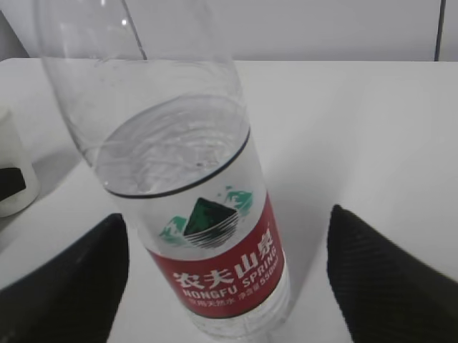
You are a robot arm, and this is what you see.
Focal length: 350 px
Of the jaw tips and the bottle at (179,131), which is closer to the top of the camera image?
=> The bottle at (179,131) is closer to the top edge than the jaw tips.
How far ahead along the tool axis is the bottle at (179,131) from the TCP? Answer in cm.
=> Looks like 0.7 centimeters.
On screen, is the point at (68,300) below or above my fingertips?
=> The point at (68,300) appears below the fingertips in the image.
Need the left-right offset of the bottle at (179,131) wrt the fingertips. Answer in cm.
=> Roughly 1.5 centimeters left for the bottle at (179,131).
